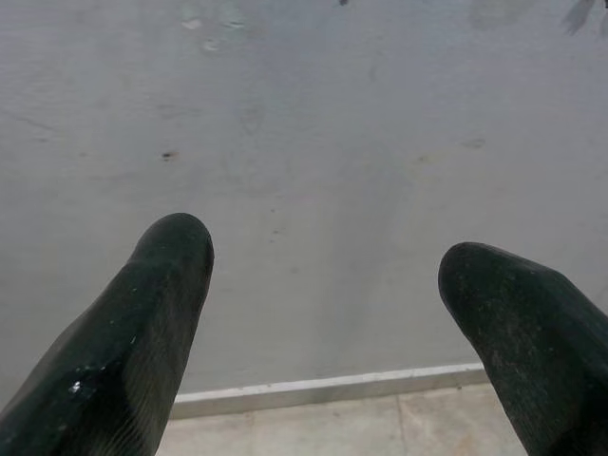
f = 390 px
How far off is point <95, 72> from whoever took this picture? roughly 0.358 m
As seen in the photo, which lies farther from the camera: point <511, 104> or point <123, 135>? point <511, 104>
Tell me if point <360, 49> is beyond 0.2 m from the camera. Write 1 for yes and 0 for no. 1
For my depth test, please say which of point <351, 174> and point <163, 29> is the farther object. point <351, 174>
What distance separates point <514, 369> from the camera? roughly 0.075 m
